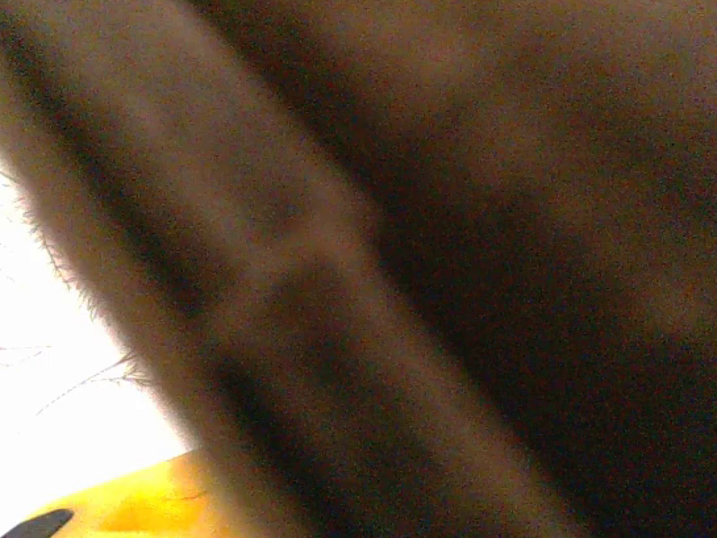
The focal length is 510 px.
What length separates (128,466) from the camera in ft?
0.489

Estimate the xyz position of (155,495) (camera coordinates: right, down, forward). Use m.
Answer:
(-0.029, 0.032, 0.073)

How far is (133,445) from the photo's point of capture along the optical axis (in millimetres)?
151

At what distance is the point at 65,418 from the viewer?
151mm

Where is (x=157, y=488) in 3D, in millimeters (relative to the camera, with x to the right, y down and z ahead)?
(-29, 31, 73)

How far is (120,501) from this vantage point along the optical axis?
68 millimetres

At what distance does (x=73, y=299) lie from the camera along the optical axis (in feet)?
0.537

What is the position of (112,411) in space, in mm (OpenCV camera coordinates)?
(-73, 42, 154)

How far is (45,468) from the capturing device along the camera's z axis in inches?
5.77

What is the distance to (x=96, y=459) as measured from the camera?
0.488ft

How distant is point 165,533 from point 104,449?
10.5 centimetres

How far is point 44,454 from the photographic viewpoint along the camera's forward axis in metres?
0.148

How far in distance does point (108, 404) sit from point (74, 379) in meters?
0.013

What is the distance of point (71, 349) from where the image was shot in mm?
158

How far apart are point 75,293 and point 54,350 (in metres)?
0.018

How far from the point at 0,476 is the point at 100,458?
0.026m
